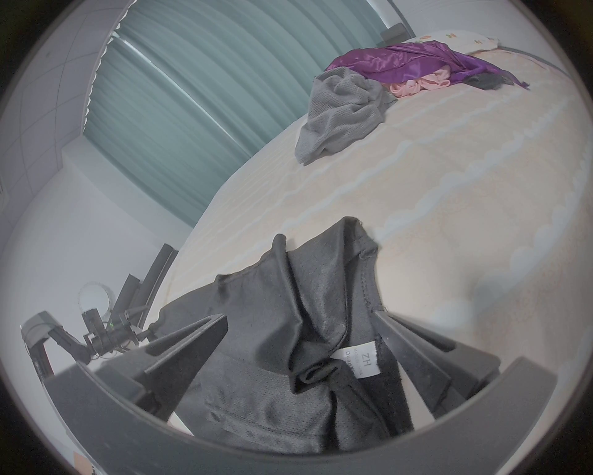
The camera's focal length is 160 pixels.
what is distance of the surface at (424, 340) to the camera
5.1 cm from the camera.
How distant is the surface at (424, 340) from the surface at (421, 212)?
Looks like 9.0 cm.
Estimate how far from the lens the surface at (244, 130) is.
About 129.1 cm from the camera.
